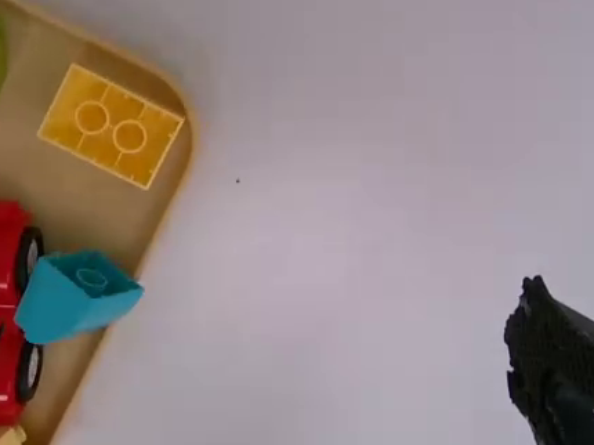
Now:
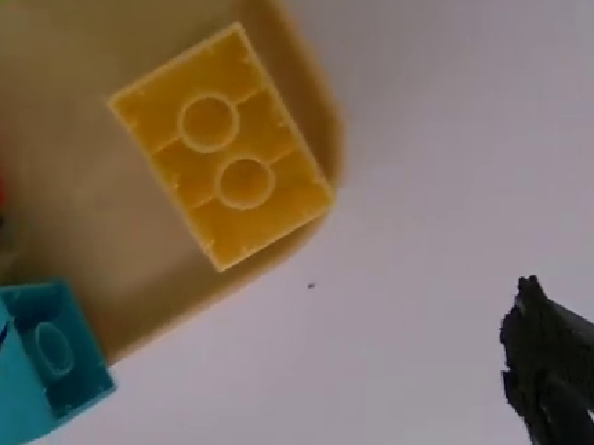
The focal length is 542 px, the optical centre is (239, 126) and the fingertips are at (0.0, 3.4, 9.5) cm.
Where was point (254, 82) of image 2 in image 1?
[101, 84]
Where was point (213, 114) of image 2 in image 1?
[93, 111]
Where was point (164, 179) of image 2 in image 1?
[89, 158]
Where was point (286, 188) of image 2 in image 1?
[152, 127]
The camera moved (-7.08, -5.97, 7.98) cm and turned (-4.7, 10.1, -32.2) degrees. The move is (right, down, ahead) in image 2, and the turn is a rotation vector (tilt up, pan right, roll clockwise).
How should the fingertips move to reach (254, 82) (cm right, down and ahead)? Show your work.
Match in image 1: (101, 84)
Lens distortion: small
Corrected for the turn = (101, 84) rotated by (4.7, -10.1, 32.2) degrees = (56, -62)
Disparity in x = 56 - 254 = -198 px
Pixels from centre = 56 - 239 = -183 px
Depth = (focal length · move right - pixels from centre · move ahead) / disparity = (542 · (-7.08) - (-183) · 7.98) / (-198) = (-3837.36 - (-1460.34)) / (-198) = -2377.02 / (-198) = 12.0 cm
Right of the camera = (x - centre x) · depth / focal length = (254 - 239) · 12.0 / 542 = 0.3 cm
Down from the camera = (y - centre y) · depth / focal length = (82 - 126) · 12.0 / 542 = -1.0 cm
From the fingertips = (right, down, depth) - fingertips = (0.3, -1.0, 12.0) - (0.0, 3.4, 9.5) = (0.3, -4.4, 2.5) cm
Is that point where the fingertips would close? no
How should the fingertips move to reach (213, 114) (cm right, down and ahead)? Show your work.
Match in image 1: (93, 111)
Lens distortion: small
Corrected for the turn = (93, 111) rotated by (4.7, -10.1, 32.2) degrees = (33, -43)
Disparity in x = 33 - 213 = -180 px
Pixels from centre = 33 - 239 = -206 px
Depth = (focal length · move right - pixels from centre · move ahead) / disparity = (542 · (-7.08) - (-206) · 7.98) / (-180) = (-3837.36 - (-1643.88)) / (-180) = -2193.48 / (-180) = 12.2 cm
Right of the camera = (x - centre x) · depth / focal length = (213 - 239) · 12.2 / 542 = -0.6 cm
Down from the camera = (y - centre y) · depth / focal length = (114 - 126) · 12.2 / 542 = -0.3 cm
From the fingertips = (right, down, depth) - fingertips = (-0.6, -0.3, 12.2) - (0.0, 3.4, 9.5) = (-0.6, -3.7, 2.7) cm
Is that point where the fingertips would close? no
